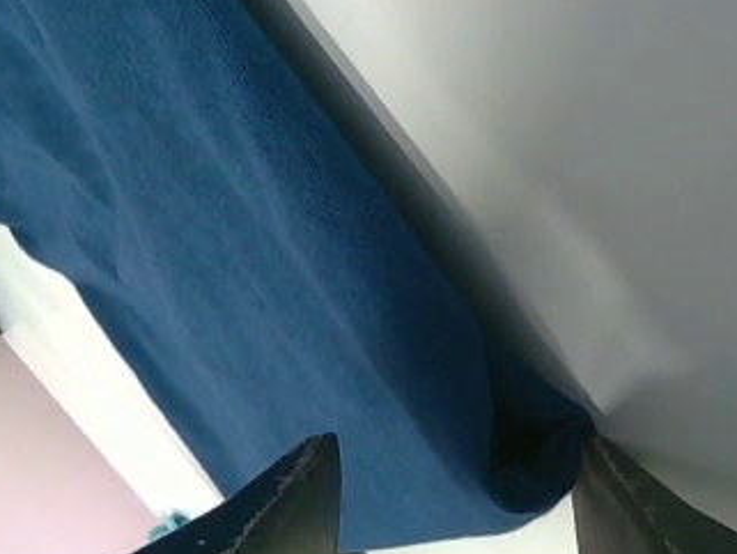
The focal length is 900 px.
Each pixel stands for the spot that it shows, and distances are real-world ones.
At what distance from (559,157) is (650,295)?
2.4 cm

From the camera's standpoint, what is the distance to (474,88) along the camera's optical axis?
0.13 m

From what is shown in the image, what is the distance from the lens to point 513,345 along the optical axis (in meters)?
0.16

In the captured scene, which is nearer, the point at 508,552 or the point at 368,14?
the point at 368,14

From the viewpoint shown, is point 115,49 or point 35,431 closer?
point 115,49

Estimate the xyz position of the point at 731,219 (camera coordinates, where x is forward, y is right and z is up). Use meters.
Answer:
(0.106, 0.044, 0.007)

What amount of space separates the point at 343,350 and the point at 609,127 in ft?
0.25

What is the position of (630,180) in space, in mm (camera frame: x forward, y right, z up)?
(115, 34, 12)

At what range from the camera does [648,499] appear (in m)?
0.11

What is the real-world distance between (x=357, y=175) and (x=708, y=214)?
0.06 metres

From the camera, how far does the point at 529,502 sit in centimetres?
15.5

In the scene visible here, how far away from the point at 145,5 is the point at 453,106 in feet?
0.18

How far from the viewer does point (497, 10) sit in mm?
115

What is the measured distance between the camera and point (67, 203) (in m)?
0.27

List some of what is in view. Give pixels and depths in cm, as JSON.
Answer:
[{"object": "navy hem", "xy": [405, 412], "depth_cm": 16.6}]

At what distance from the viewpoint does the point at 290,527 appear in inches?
4.66

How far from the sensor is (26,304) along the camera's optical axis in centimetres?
58.8

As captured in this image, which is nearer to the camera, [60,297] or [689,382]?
[689,382]
